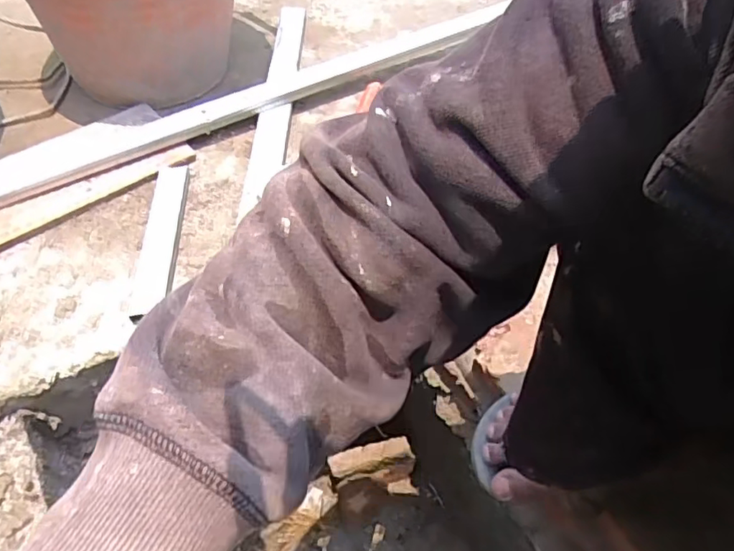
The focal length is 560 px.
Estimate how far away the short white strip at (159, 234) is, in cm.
54.7
